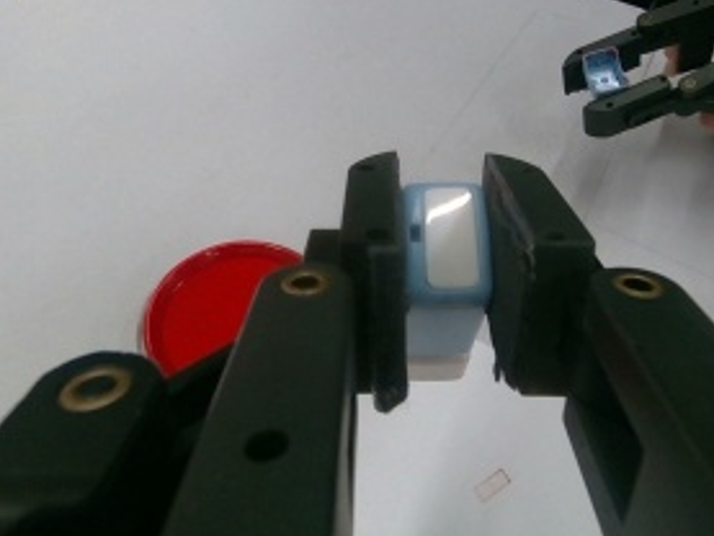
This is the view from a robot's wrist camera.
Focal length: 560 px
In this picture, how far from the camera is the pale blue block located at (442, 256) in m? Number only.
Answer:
0.101
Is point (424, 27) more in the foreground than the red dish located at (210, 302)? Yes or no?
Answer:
No
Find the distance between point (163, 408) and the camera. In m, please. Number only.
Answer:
0.066
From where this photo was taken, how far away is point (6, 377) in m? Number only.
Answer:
0.225
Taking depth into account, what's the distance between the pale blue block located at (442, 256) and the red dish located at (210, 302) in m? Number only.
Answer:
0.153
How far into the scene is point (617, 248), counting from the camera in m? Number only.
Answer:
0.281
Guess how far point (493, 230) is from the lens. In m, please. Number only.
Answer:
0.100
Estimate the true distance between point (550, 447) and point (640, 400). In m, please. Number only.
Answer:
0.173
